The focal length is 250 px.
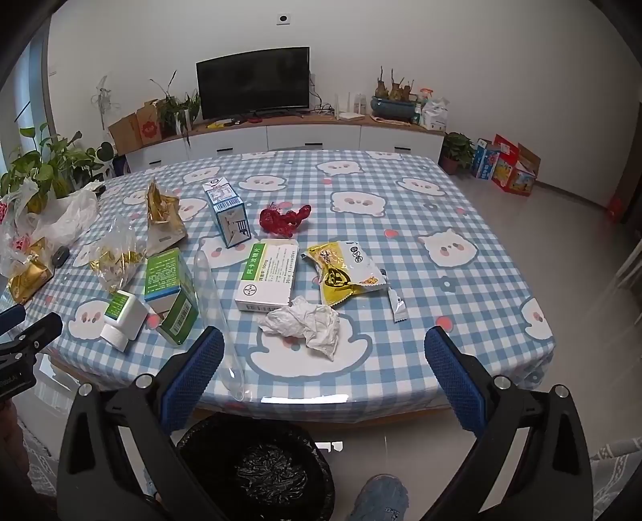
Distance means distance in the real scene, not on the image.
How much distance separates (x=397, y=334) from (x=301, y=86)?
1.553 m

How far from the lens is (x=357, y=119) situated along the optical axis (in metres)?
1.350

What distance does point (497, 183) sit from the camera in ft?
5.449

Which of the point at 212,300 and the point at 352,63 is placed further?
the point at 352,63

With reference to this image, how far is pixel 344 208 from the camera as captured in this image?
42.3cm

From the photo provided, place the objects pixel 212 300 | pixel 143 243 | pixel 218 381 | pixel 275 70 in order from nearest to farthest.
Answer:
pixel 218 381 < pixel 212 300 < pixel 143 243 < pixel 275 70

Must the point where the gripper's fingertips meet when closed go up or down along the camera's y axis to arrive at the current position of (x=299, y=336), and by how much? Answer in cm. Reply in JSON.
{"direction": "down", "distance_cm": 3.8}

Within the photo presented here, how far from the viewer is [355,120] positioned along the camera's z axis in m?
1.347

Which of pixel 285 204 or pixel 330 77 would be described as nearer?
pixel 285 204

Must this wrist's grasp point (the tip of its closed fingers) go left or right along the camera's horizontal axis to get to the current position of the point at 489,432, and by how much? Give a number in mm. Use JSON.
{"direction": "right", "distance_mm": 39}

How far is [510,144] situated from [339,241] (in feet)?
6.680

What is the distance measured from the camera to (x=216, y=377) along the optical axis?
21.3cm

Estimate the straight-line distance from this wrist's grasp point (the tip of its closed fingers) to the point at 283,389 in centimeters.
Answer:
12.6

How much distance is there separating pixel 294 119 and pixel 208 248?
51.69 inches

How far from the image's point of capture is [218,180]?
0.365 meters

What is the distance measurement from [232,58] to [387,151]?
1.177 meters

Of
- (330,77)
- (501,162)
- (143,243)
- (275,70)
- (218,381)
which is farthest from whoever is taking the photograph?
(501,162)

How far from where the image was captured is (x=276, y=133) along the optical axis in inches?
52.77

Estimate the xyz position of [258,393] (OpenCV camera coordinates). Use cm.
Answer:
(-6.6, 12.7, 20.6)

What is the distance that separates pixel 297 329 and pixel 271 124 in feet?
4.654

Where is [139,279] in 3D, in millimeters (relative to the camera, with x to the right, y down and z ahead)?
(-284, 28, 295)

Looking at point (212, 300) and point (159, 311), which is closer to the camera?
point (159, 311)

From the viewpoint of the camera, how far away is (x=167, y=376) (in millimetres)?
63

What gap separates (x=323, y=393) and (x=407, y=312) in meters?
0.134

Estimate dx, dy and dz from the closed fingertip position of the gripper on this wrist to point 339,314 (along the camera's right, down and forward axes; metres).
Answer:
(0.012, 0.023, 0.146)

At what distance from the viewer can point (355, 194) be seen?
461mm

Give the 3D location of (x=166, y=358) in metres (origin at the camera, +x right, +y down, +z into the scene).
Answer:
(-0.180, 0.109, 0.220)
